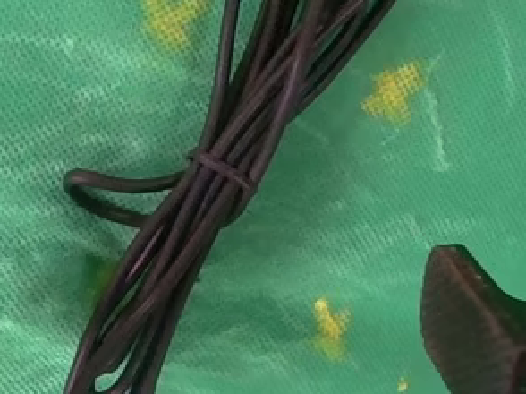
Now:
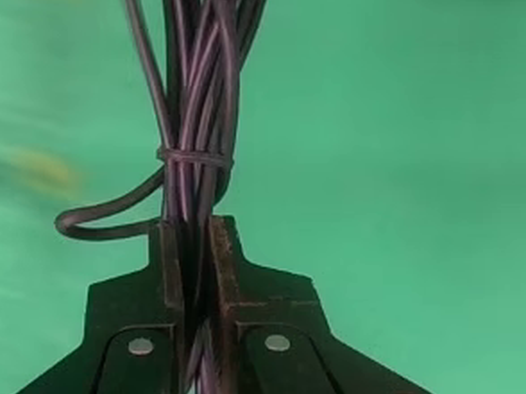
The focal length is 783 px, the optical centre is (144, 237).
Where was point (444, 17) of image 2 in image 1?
out of view
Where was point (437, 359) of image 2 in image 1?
out of view
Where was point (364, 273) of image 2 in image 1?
out of view
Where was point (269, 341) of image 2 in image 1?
on the gripper
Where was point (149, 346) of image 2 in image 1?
on the gripper
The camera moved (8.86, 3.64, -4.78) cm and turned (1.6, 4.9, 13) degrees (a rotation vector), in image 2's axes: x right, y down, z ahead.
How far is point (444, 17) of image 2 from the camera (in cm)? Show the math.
Match in image 1: out of view, so can't triangulate
Estimated depth ≈ 28.6 cm
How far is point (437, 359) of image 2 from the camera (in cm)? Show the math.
Match in image 1: out of view, so can't triangulate
Estimated depth ≈ 31.3 cm
